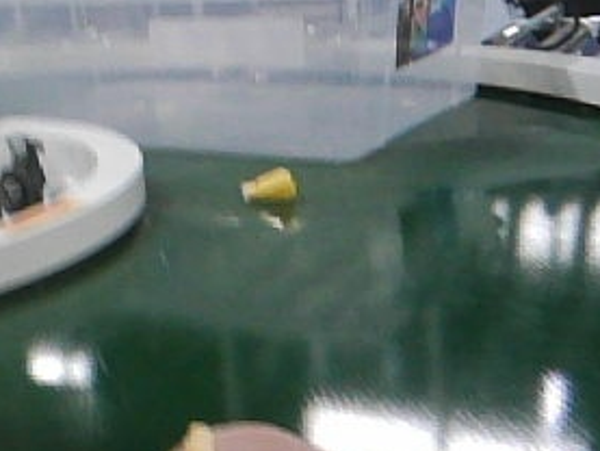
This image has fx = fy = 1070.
**Does pixel (x=213, y=40) or pixel (x=282, y=369) sit farther from the camera?**
pixel (x=213, y=40)

**From the camera, how far is pixel (x=460, y=174), in centimeters? Number only.**
93.4

**Where along the depth axis is pixel (x=512, y=343), counting from the camera, in centimeters? Number only.**
57.3

**how far away is pixel (x=306, y=259) from the camera in this shot
In centimeters, please. Number only.**
74.8

**please estimate depth for pixel (x=213, y=55)
In centimeters, please. Number only.**
112.1

